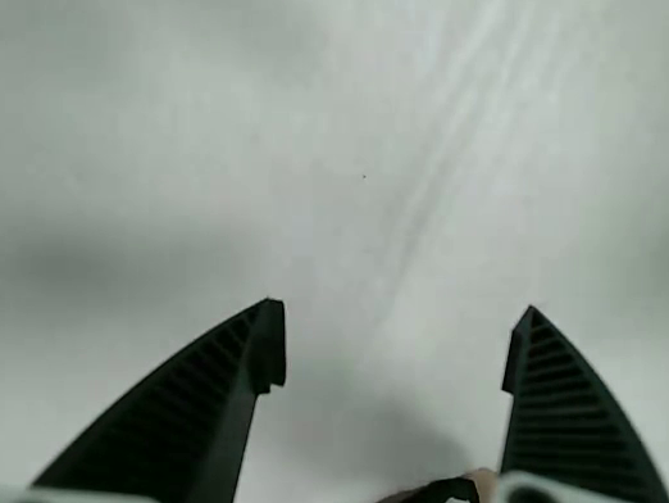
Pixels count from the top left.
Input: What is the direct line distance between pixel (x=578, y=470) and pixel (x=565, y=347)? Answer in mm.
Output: 31 mm
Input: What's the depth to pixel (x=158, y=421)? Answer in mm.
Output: 92 mm
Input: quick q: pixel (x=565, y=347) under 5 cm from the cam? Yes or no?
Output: no
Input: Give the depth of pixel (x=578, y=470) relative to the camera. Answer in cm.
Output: 8.3 cm
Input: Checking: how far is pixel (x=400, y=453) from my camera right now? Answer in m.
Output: 0.241 m
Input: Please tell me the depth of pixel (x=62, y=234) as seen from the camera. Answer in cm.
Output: 18.0 cm
